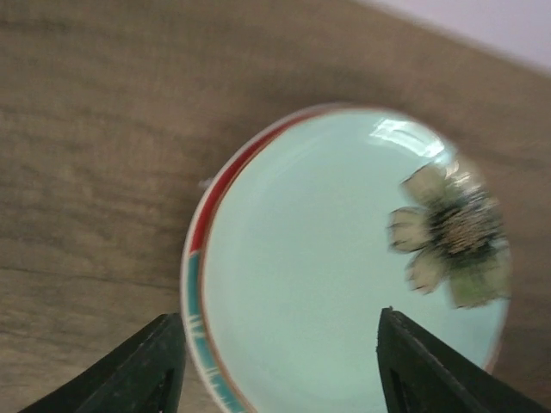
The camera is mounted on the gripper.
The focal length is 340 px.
whats the distance gripper tips -> the flower motif at column 465, row 231
No need to be exact. Say it as you would aloud. -> eighteen centimetres
How far would the fingers have to move in a straight line to touch the mint-green plate at column 327, row 258? No need to be exact. Say it as you would aloud. -> eleven centimetres
What is the separation between the fingertips and the teal-and-red patterned plate at column 196, row 284? No need to be exact. Say it as you would aloud. -> nine centimetres
